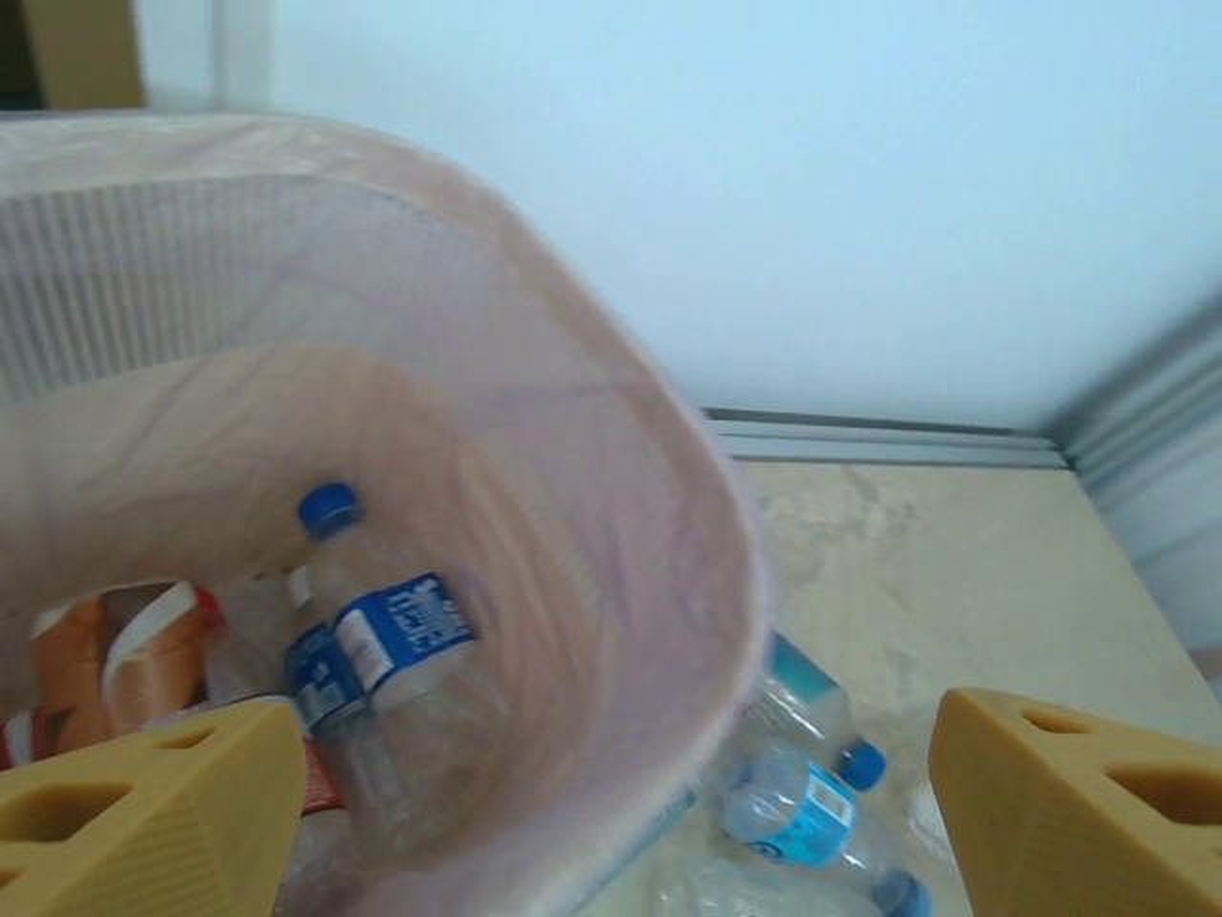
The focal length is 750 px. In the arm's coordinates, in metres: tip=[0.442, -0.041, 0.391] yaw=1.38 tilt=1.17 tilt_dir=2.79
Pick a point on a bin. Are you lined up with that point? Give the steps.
Bin: pixel (640, 411)
Spot straight below the gripper: below the image
Error right in the image ≈ 0.039 m
Error up in the image ≈ 0.130 m
Image right, in the arm's axes = (cos(yaw), sin(yaw)) = (cos(1.38), sin(1.38)) = (0.190, 0.982)
Image up, in the arm's axes = (-sin(yaw), cos(yaw)) = (-0.982, 0.190)
Move = error right × image right + error up × image up = 0.039 × (0.190, 0.982) + 0.130 × (-0.982, 0.190) = (-0.120, 0.063) m
New position = tip + move = (0.442, -0.041) + (-0.120, 0.063) = (0.322, 0.022) m
Distance to move = √((-0.120)² + 0.063²) = 0.136 m
Lined up (within 0.02 m)? 0.136 ≥ 0.02, so no
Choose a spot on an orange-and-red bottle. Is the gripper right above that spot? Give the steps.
Orange-and-red bottle: pixel (111, 646)
Spot straight below the gripper: below the image
Error right in the image ≈ -0.119 m
Error up in the image ≈ 0.090 m
Image right, in the arm's axes = (cos(yaw), sin(yaw)) = (cos(1.38), sin(1.38)) = (0.190, 0.982)
Image up, in the arm's axes = (-sin(yaw), cos(yaw)) = (-0.982, 0.190)
Move = error right × image right + error up × image up = -0.119 × (0.190, 0.982) + 0.090 × (-0.982, 0.190) = (-0.111, -0.100) m
New position = tip + move = (0.442, -0.041) + (-0.111, -0.100) = (0.331, -0.141) m
Distance to move = √((-0.111)² + (-0.100)²) = 0.149 m
Lined up (within 0.02 m)? 0.149 ≥ 0.02, so no
